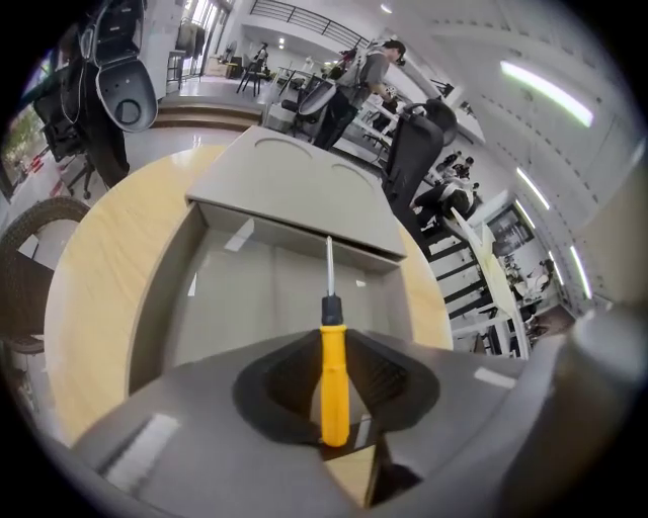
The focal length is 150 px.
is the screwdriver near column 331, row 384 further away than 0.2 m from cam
no
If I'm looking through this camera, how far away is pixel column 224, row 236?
~13.1 cm
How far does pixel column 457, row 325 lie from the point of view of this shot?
~155.1 cm
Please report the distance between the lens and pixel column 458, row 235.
~65.1 cm
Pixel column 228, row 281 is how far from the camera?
~11.7 cm
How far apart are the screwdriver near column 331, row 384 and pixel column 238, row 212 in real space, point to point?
~15.0 cm
